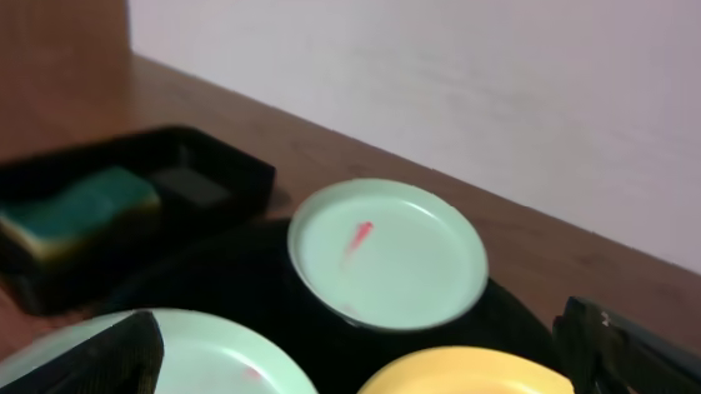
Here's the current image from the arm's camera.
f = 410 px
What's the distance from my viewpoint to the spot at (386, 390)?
0.271 meters.
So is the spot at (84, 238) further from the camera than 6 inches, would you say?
Yes.
